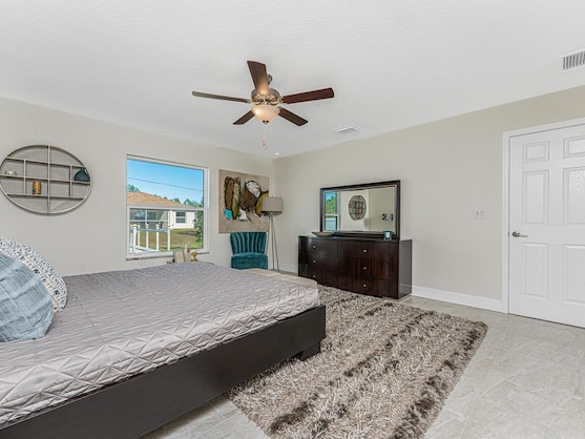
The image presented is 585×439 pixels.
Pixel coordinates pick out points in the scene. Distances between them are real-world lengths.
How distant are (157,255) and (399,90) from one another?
4.15 meters

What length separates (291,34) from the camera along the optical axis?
6.81 ft

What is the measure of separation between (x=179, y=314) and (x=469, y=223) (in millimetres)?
3589

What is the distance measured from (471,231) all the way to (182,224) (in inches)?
176

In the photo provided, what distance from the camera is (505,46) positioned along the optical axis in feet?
7.19

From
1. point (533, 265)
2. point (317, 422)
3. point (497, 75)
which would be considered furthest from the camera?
point (533, 265)

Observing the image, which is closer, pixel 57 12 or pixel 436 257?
pixel 57 12

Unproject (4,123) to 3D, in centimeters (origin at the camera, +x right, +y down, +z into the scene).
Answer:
(-328, -110, 321)

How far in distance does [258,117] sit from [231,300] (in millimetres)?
1733

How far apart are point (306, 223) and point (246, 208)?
1263mm

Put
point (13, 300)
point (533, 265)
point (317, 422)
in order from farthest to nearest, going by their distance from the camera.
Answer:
point (533, 265), point (317, 422), point (13, 300)

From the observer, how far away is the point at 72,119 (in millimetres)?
3655

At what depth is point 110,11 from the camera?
6.22 feet

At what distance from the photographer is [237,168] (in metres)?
5.51

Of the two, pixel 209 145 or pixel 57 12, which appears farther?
pixel 209 145

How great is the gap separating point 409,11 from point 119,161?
402cm

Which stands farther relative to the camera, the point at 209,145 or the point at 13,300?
the point at 209,145

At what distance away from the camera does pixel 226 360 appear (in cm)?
158

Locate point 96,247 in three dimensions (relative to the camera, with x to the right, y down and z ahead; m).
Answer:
(-2.72, 0.39, 3.87)

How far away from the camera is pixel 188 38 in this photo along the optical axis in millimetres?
2156

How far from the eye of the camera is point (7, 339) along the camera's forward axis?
1.24m

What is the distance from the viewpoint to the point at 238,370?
1.64 meters

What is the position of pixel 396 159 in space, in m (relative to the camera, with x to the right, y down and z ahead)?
(1.62, -0.94, 4.24)
